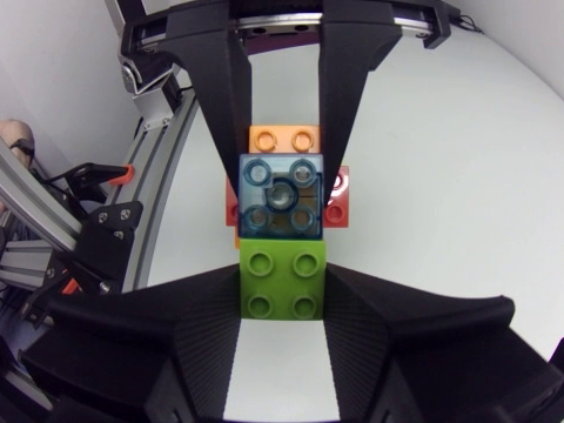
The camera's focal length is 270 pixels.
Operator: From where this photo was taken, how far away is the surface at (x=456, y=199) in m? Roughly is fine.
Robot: 0.26 meters
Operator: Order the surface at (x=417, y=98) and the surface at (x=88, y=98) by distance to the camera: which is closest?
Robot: the surface at (x=417, y=98)
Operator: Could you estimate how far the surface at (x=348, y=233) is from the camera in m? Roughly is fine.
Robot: 0.27 meters
